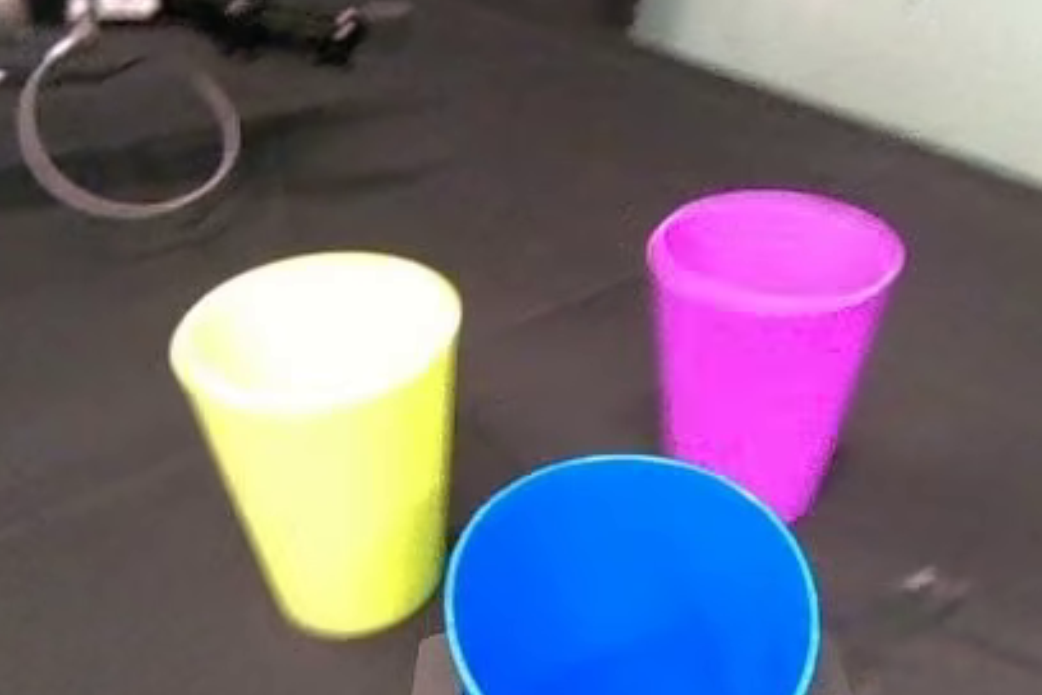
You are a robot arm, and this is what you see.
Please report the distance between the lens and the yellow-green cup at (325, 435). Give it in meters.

Around 0.210 meters.

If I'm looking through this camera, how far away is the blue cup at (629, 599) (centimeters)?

The blue cup at (629, 599) sits about 19.0 centimeters away.

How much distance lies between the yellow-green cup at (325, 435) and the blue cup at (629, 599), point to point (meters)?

Roughly 0.072 meters in a straight line.

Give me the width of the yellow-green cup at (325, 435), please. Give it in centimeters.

5.9 centimeters

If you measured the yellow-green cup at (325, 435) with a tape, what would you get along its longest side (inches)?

It's 3.7 inches long.

